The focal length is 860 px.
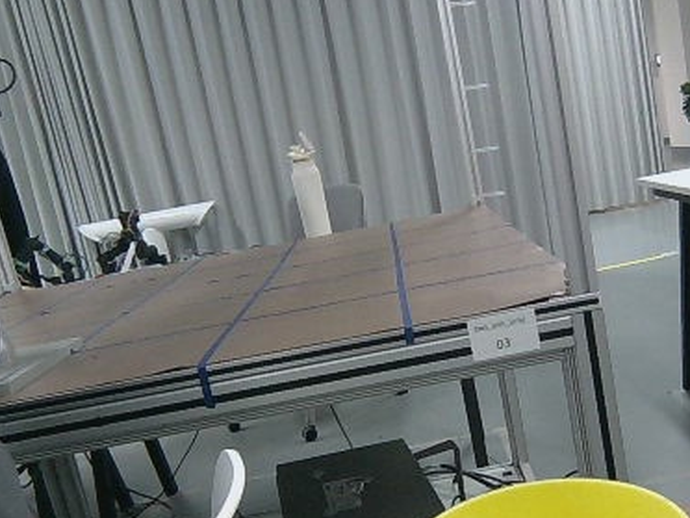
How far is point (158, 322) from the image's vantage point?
1413 millimetres

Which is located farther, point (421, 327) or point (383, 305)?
point (383, 305)

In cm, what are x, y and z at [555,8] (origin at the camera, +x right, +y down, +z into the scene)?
(23.4, -27.8, 95.9)

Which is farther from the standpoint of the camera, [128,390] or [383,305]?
[383,305]

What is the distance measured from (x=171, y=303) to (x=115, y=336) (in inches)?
9.99

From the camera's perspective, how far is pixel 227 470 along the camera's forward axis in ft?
2.659

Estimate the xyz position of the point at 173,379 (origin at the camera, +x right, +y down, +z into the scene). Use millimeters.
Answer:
(-199, 141, 1025)

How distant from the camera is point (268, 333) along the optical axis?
1150 millimetres

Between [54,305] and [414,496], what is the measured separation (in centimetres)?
86.3

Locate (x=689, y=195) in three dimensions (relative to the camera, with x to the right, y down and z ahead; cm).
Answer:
(99.4, -18.6, 242.4)

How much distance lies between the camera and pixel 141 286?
1.904m

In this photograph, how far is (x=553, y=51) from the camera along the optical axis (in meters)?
0.960

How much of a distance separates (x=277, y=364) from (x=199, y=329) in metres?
0.277

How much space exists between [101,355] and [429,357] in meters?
0.482

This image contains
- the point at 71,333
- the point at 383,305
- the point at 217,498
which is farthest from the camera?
the point at 71,333

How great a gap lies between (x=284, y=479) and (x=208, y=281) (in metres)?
0.466

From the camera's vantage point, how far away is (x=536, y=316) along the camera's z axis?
0.996m

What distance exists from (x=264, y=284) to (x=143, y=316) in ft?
0.707

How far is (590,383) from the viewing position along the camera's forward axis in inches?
39.68

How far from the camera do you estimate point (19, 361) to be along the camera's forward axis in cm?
122.9

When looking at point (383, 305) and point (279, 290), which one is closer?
point (383, 305)

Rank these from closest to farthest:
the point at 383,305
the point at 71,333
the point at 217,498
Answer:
the point at 217,498
the point at 383,305
the point at 71,333

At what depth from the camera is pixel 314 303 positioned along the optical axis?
4.280 ft
